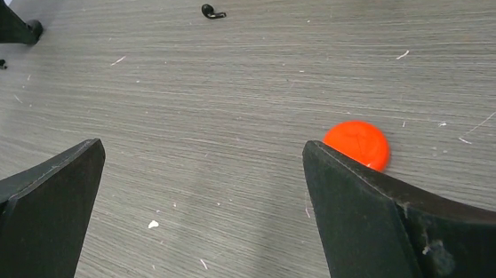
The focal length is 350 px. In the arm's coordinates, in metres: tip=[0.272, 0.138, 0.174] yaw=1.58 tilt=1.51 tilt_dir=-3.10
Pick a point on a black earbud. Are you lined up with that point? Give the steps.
Black earbud: at (208, 11)
Spot straight below the gripper: (291, 241)
Offset right in the image ≈ -0.058 m
Offset up in the image ≈ 0.277 m
Image right, in the arm's axes = (cos(yaw), sin(yaw)) = (cos(1.58), sin(1.58)) = (-0.009, 1.000)
Image up, in the arm's axes = (-sin(yaw), cos(yaw)) = (-1.000, -0.009)
Move = offset right · image right + offset up · image up = -0.058 · (-0.009, 1.000) + 0.277 · (-1.000, -0.009) = (-0.276, -0.060) m
Target = tip + move = (0.272, 0.138) + (-0.276, -0.060) = (-0.004, 0.078) m
Length of the move = √((-0.276)² + (-0.060)²) = 0.282 m
Lined up (within 0.02 m)? 0.282 ≥ 0.02, so no
